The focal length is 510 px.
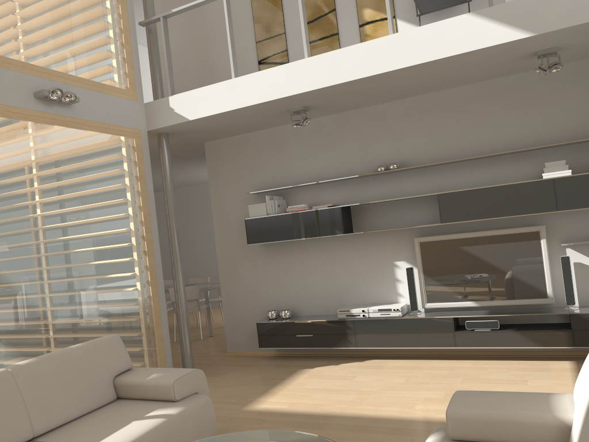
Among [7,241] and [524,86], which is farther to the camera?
[524,86]

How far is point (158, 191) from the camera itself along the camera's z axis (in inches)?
453

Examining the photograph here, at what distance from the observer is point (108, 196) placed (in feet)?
16.1

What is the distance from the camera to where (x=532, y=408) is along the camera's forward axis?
220 centimetres

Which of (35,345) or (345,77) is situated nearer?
(35,345)

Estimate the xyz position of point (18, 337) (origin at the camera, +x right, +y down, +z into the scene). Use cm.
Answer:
(-212, 89, 392)

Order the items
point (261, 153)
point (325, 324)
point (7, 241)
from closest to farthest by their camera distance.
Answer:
point (7, 241) → point (325, 324) → point (261, 153)

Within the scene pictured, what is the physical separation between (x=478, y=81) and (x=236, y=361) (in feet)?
13.3

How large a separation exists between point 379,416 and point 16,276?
298 cm

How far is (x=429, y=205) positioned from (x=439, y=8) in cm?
192

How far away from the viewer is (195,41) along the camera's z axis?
6503 mm

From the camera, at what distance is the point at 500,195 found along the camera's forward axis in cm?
470

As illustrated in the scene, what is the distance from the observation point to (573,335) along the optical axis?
448 centimetres

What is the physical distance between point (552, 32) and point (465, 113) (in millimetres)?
1352

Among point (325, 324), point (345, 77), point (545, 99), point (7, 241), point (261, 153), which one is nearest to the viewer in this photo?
point (7, 241)

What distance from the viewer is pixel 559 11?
3744mm

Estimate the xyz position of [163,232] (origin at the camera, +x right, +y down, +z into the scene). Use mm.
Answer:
(-2991, 256, 11659)

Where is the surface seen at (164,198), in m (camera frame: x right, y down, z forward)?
(-1.44, -0.25, 5.65)

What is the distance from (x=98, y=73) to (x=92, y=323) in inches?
93.5

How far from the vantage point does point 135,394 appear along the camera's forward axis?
347 cm

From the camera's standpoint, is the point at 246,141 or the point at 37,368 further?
the point at 246,141

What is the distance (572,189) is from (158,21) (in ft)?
14.6

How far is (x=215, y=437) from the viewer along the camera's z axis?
2.80 m
